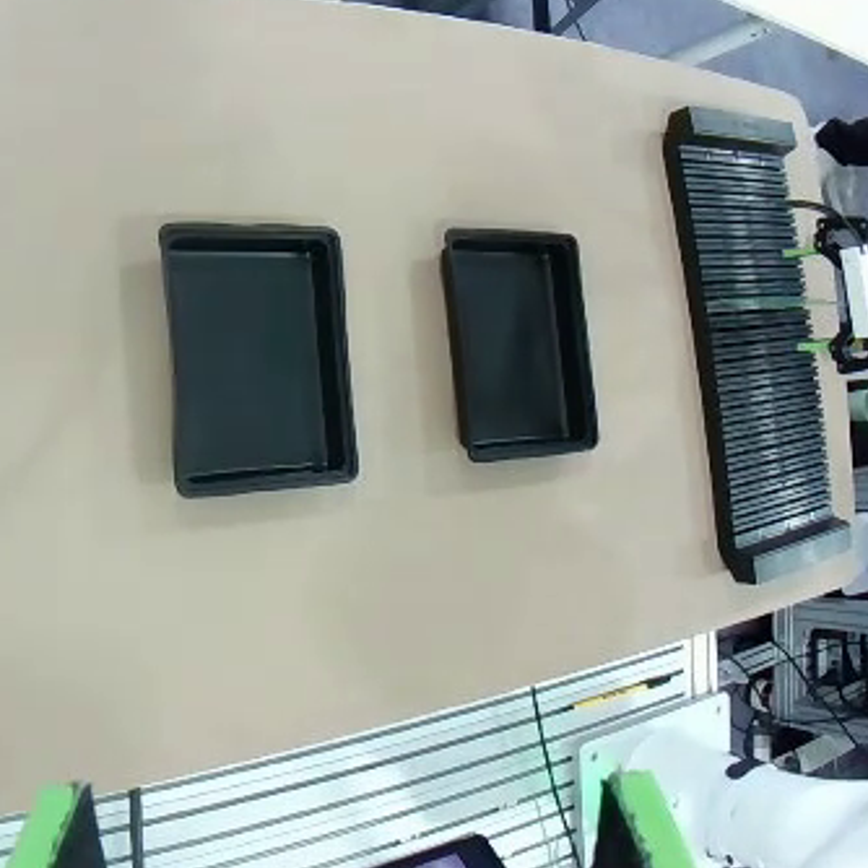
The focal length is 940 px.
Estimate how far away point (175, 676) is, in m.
0.662
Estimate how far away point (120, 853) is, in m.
0.773
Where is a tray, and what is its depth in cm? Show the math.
Position in the image: (253, 292)
Opposite edges: (250, 227), (267, 489)
Size in the image = √((267 - 250)² + (489 - 227)²) = 263 px
Actual size ≈ 19.0 cm
Depth = focal length × actual size / size in the image = 940 × 19.0 / 263 = 67.9 cm
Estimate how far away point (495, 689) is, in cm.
79.0
